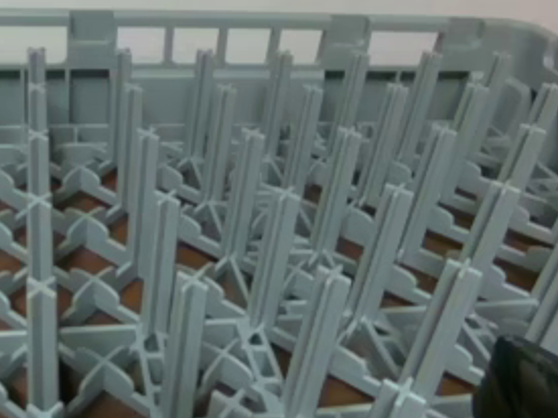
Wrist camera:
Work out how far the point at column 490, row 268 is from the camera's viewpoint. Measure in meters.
Maybe 0.360 meters.
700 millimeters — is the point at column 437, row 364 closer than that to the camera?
yep
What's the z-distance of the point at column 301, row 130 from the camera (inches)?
I'd estimate 18.5 inches.
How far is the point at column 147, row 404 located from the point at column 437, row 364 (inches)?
4.8 inches
